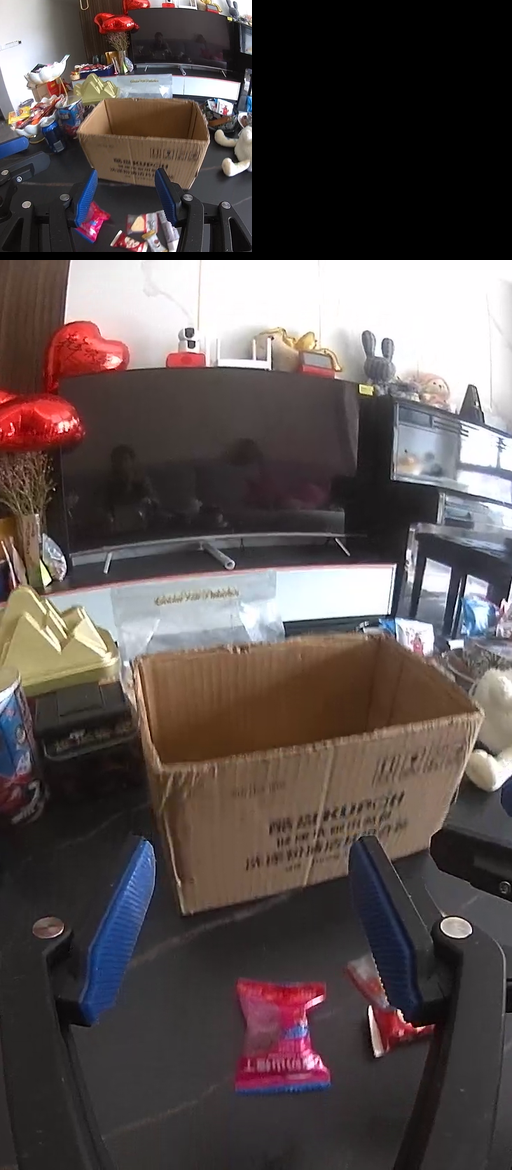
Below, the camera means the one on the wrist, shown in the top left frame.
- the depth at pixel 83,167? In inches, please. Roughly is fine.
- That's 14 inches.
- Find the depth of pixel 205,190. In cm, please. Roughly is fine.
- Looks like 25 centimeters.
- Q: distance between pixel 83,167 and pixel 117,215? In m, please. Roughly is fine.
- It's about 0.18 meters.
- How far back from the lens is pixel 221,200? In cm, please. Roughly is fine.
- Somewhere near 22 centimeters.
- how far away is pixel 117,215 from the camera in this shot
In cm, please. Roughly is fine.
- About 24 centimeters.
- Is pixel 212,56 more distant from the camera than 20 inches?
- yep
